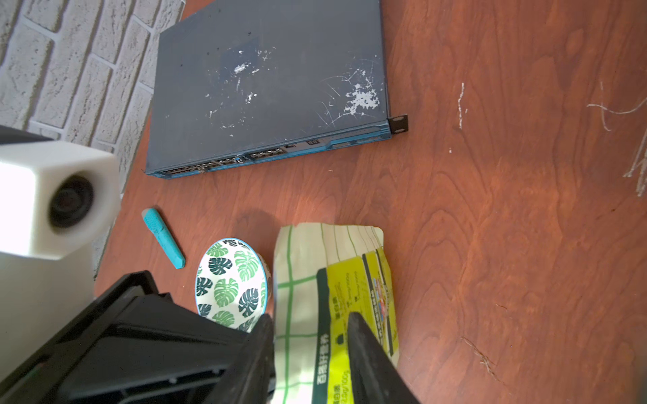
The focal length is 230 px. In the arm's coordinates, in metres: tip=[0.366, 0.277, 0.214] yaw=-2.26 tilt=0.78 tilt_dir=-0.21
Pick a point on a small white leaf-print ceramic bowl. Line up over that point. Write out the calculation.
Small white leaf-print ceramic bowl: at (232, 278)
Where the gripper would land: (314, 327)
Error right in the image ≈ -0.223 m
Error up in the image ≈ -0.012 m, after correcting for the viewing angle (in raw pixels, the point is above the landing spot)
Image right, in the arm's axes = (cos(yaw), sin(yaw)) = (cos(-2.26), sin(-2.26)) = (-0.636, -0.772)
Image up, in the arm's axes = (-sin(yaw), cos(yaw)) = (0.772, -0.636)
Move = error right · image right + error up · image up = -0.223 · (-0.636, -0.772) + (-0.012) · (0.772, -0.636) = (0.133, 0.180) m
Goal = tip + move = (0.366, 0.277) + (0.133, 0.180) = (0.499, 0.457) m
Length of the move = √(0.133² + 0.180²) = 0.224 m
Lined up to begin with (within 0.02 m)? 0.224 ≥ 0.02, so no
